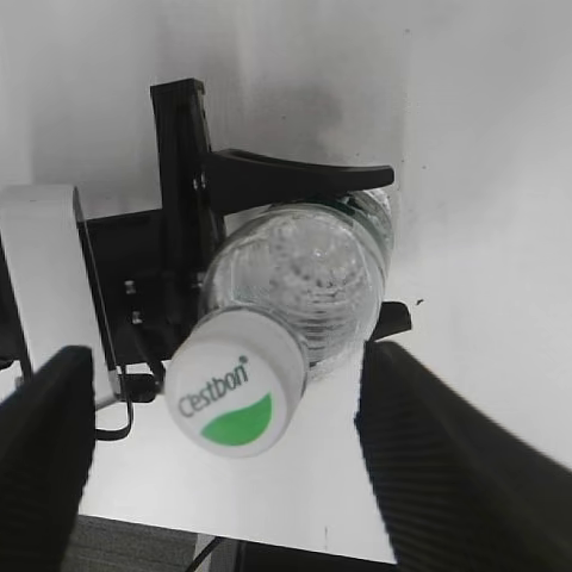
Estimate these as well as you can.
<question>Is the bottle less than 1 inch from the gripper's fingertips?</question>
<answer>No</answer>
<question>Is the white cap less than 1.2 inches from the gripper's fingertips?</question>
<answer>Yes</answer>
